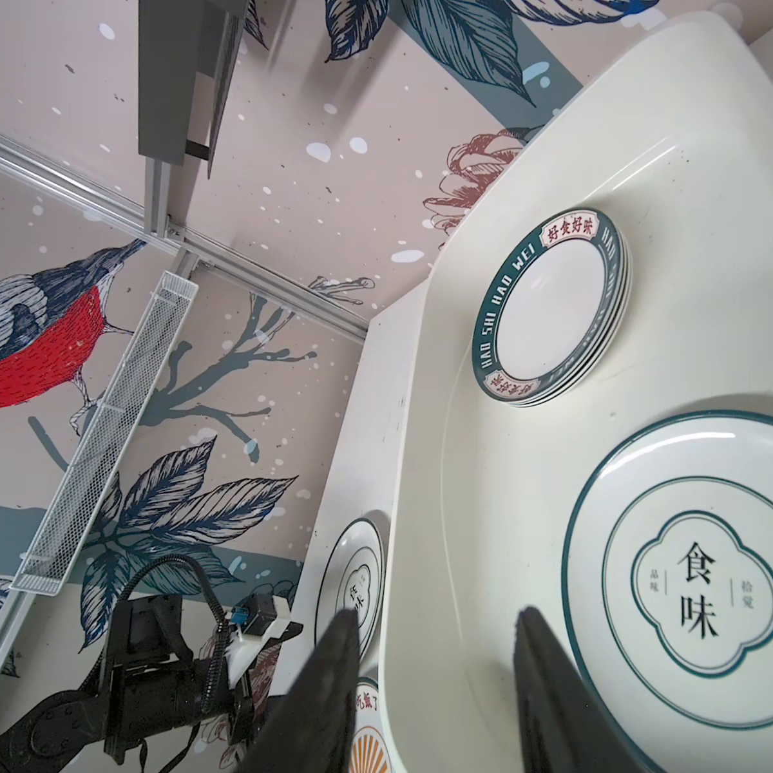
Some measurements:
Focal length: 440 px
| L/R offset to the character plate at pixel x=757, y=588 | Right 16.4 cm. |
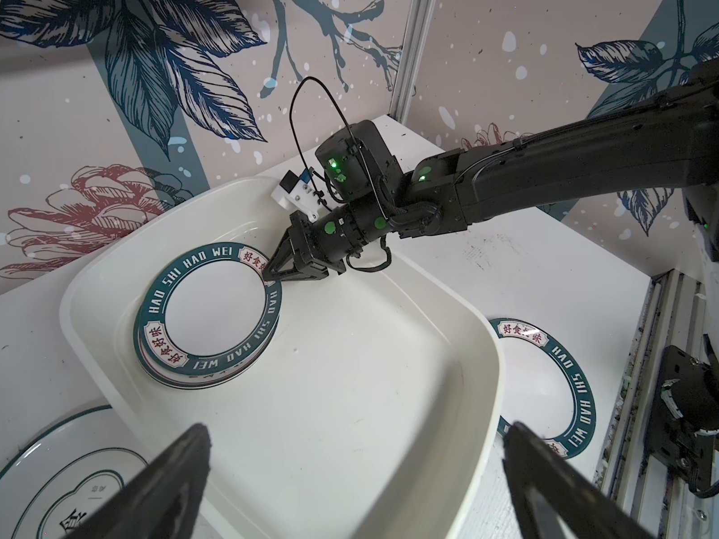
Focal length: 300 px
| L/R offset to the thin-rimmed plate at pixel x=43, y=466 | Left 31.8 cm. |
